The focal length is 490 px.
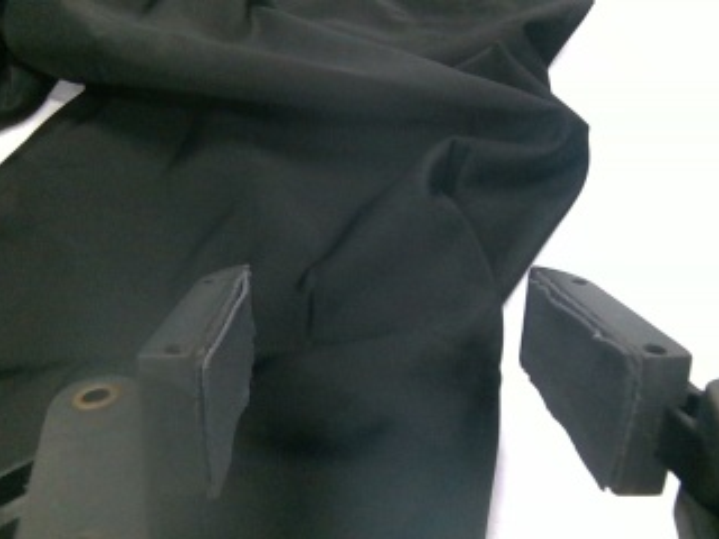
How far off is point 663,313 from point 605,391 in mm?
92

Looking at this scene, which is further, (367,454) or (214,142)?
(214,142)

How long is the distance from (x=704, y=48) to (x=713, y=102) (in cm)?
4.0

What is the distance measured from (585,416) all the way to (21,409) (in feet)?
0.378

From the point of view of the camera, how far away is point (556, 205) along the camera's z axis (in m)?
0.155

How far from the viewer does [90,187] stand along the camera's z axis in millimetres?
160

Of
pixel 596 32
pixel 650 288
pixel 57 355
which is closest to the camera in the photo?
pixel 57 355

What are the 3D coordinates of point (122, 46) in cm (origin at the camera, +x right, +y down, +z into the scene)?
(-8.3, -7.8, 16.7)

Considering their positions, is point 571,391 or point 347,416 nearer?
point 571,391

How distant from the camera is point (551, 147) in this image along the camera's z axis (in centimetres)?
16.4

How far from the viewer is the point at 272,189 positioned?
0.160 meters

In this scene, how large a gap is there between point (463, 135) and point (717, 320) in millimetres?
93

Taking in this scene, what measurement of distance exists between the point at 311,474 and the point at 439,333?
45 millimetres

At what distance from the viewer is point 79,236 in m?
0.147

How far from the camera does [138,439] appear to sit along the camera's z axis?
5.9cm

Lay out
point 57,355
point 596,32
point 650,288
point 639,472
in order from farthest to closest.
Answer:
point 596,32 > point 650,288 > point 57,355 > point 639,472

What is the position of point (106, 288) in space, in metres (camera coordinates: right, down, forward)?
(-0.071, 0.005, 0.134)

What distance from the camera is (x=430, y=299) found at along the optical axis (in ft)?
0.419

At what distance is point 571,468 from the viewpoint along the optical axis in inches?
4.85

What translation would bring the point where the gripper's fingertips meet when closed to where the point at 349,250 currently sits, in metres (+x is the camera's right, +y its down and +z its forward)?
(-0.008, -0.012, 0.026)

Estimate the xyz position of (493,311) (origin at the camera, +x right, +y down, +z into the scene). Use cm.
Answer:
(3.4, 1.0, 12.4)

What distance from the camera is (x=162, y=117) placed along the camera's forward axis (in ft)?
0.573

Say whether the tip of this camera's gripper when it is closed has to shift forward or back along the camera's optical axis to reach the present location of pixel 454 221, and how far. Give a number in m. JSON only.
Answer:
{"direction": "forward", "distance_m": 0.030}

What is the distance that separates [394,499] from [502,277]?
65 mm

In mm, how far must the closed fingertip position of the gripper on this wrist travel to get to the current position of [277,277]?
37

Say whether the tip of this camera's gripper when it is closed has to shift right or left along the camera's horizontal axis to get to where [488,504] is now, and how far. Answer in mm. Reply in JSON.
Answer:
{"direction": "right", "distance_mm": 21}

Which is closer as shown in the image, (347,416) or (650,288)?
(347,416)
